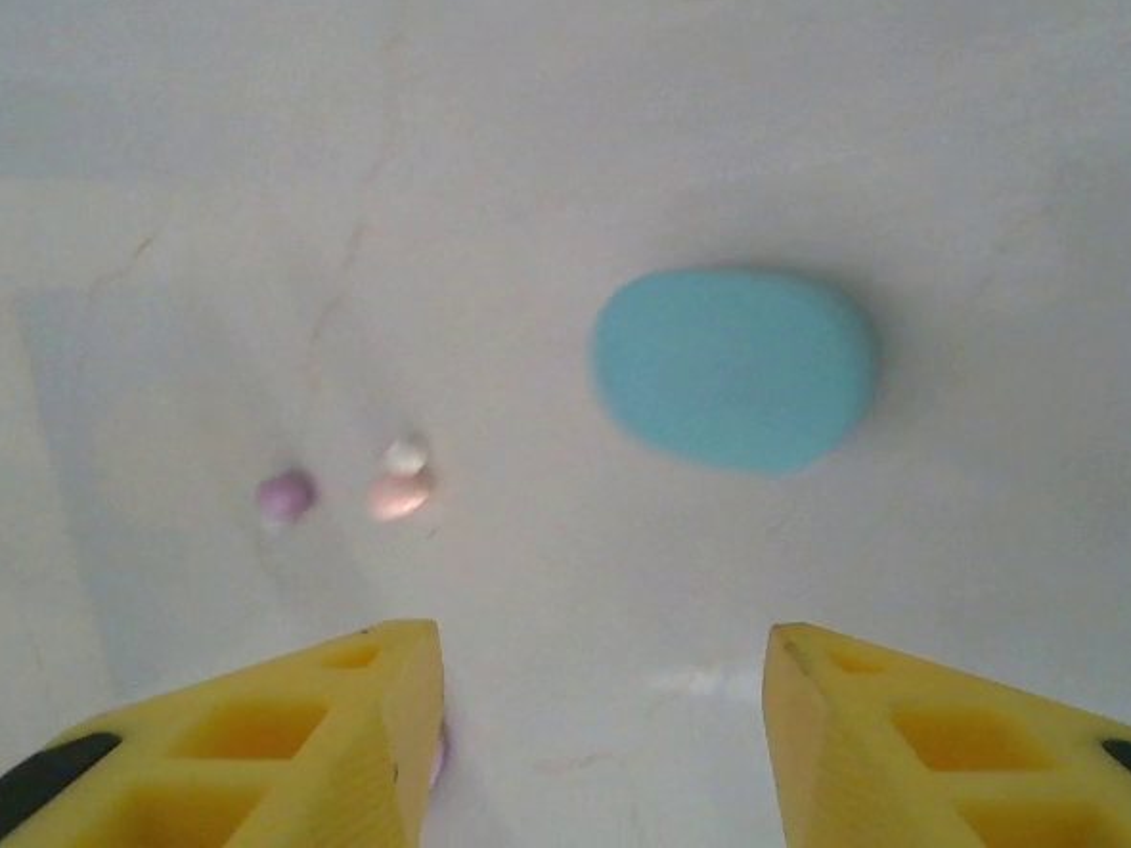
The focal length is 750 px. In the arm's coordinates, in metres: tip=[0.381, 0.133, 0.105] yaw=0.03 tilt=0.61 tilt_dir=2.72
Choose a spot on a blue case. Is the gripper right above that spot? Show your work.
Blue case: at (735, 366)
Where the gripper would land: (822, 465)
Error right in the picture ≈ -0.012 m
Error up in the picture ≈ 0.025 m
Picture right, in the arm's axes = (cos(yaw), sin(yaw)) = (cos(0.03), sin(0.03)) = (1.000, 0.030)
Picture up, in the arm's axes = (-sin(yaw), cos(yaw)) = (-0.030, 1.000)
Move = error right · picture right + error up · picture up = -0.012 · (1.000, 0.030) + 0.025 · (-0.030, 1.000) = (-0.013, 0.025) m
Goal = tip + move = (0.381, 0.133) + (-0.013, 0.025) = (0.368, 0.158) m
Distance to move = √((-0.013)² + 0.025²) = 0.028 m
Lined up (within 0.02 m)? 0.028 ≥ 0.02, so no
